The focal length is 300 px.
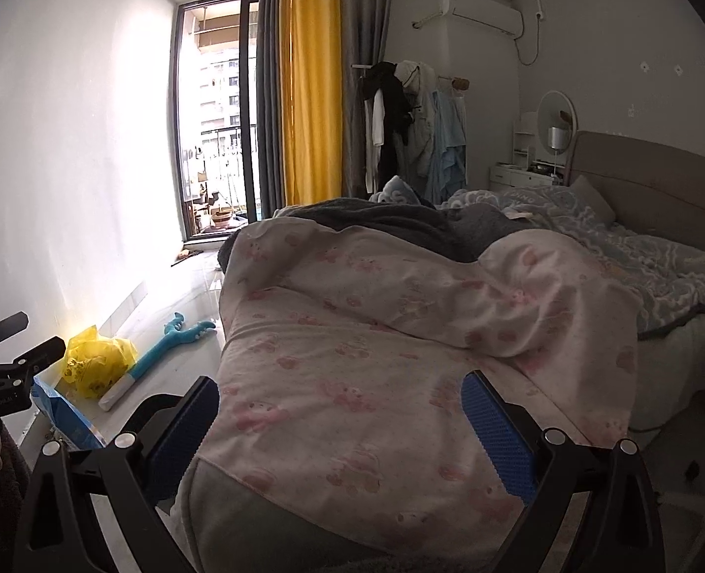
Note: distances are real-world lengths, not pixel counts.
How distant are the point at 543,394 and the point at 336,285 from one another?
0.387m

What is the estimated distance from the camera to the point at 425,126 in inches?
76.85

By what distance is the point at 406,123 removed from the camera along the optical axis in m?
1.873

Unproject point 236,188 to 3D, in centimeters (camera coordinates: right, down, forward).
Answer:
(-128.2, -109.3, 308.3)

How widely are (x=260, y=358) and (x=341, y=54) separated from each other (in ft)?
7.344

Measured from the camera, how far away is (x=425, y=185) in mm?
2231

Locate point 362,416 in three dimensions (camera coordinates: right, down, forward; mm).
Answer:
(12, 143, 313)

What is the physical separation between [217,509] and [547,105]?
2971mm

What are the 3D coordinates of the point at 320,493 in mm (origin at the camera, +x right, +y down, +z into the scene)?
(-27, 188, 227)

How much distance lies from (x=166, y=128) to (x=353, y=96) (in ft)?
4.859

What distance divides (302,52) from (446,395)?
223.1cm

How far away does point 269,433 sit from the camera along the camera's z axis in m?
0.287

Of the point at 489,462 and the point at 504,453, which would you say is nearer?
the point at 504,453

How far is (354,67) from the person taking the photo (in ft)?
5.768

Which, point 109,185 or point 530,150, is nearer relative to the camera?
point 109,185

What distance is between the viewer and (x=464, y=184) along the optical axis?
6.972 feet

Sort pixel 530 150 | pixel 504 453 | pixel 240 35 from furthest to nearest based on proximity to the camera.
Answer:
pixel 530 150 > pixel 240 35 > pixel 504 453

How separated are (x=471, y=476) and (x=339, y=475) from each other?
0.429 ft

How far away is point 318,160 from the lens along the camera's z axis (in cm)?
205.1

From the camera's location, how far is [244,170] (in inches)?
88.48

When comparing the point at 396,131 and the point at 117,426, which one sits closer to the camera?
the point at 117,426

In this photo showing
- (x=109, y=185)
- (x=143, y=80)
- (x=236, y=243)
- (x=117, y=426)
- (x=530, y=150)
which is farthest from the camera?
(x=530, y=150)

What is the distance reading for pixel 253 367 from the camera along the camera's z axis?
0.387 metres
